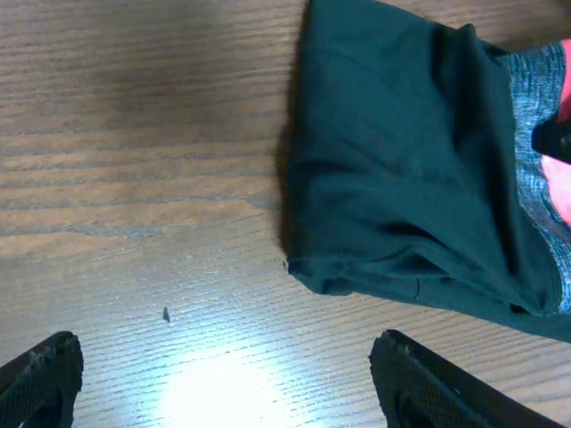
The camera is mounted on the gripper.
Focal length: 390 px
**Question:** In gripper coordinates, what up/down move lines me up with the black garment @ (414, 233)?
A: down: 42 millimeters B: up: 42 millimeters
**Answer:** A

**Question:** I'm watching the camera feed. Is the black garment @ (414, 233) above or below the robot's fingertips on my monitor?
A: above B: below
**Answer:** A

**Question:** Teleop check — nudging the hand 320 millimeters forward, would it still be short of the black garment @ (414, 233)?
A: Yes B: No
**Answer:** B

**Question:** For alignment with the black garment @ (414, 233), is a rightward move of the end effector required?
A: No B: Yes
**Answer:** B

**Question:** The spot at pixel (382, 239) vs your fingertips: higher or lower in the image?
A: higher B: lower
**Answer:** A

